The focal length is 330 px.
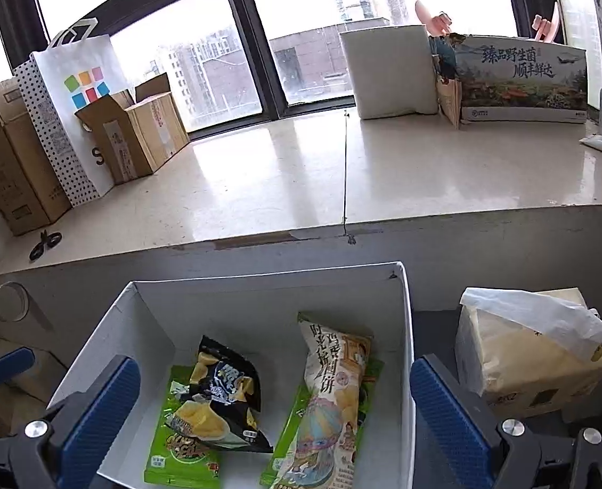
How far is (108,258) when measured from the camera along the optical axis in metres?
0.385

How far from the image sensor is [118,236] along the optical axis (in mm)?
428

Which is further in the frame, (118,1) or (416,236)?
(118,1)

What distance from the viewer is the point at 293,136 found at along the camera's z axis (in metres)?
0.612

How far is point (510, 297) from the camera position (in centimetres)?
20.6

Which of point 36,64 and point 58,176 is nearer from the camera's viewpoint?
point 36,64

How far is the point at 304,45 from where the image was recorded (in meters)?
0.705

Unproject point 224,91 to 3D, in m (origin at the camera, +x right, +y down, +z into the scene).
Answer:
(-0.198, -0.413, 0.797)

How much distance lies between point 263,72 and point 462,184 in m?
0.604

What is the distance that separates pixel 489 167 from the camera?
348 millimetres

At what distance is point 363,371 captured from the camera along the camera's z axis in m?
0.271

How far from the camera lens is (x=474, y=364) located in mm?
225

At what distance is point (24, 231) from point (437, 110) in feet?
3.360

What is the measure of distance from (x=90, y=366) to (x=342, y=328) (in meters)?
0.250

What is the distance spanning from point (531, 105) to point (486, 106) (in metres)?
0.102

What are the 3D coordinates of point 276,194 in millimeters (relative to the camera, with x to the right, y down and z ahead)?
(-29, -62, 402)

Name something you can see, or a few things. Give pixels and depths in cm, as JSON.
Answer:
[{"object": "windowsill", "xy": [278, 182], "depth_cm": 43.1}, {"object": "long pastel biscuit bag", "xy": [325, 428], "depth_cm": 20.9}, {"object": "tissue pack", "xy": [529, 355], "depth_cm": 19.4}, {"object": "paper bag", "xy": [70, 107], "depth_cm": 56.2}]

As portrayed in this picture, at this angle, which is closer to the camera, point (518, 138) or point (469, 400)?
point (469, 400)
